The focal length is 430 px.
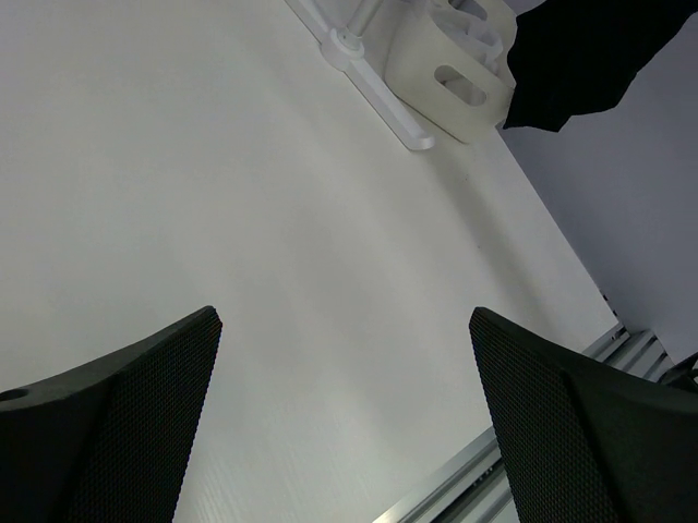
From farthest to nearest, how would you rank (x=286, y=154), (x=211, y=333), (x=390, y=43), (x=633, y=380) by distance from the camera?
(x=390, y=43) > (x=286, y=154) > (x=211, y=333) > (x=633, y=380)

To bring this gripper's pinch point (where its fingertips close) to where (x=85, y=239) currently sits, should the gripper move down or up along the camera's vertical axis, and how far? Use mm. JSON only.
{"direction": "up", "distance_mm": 39}

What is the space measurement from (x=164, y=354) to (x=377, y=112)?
0.55 m

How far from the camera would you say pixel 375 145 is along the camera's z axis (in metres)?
0.55

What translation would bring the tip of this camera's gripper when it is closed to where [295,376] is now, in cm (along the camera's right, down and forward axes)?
(-4.4, 7.2, 19.9)

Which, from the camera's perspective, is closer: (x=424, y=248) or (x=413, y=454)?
(x=413, y=454)

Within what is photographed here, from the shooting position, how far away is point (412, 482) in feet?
1.18

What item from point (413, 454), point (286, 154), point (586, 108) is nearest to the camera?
point (413, 454)

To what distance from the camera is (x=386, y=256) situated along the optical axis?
468mm

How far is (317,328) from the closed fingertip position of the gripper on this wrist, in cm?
23.7

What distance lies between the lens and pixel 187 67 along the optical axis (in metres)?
0.44

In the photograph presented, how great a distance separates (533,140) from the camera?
2.646ft

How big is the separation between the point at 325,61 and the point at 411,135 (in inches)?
6.21

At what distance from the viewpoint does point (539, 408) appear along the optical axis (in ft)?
0.32

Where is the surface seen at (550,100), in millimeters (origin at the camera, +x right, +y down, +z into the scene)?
(238, -197, 504)

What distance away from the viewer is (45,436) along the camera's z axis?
6.4cm

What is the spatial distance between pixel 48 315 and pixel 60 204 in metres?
0.09

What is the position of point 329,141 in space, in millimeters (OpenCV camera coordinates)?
(-25, -149, 509)

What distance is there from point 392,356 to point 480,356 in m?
0.28

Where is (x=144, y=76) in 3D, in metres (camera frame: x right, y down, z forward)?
(-0.200, -0.183, 0.408)

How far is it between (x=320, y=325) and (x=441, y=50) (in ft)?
1.33

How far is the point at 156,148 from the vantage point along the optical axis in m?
0.38

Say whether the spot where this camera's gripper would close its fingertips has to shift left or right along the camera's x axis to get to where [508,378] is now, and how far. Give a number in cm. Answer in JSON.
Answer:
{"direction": "right", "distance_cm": 4.5}

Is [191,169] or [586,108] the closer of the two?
[191,169]

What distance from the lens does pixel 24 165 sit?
0.31 metres

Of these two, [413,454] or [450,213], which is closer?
[413,454]

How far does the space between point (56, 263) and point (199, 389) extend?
233 mm
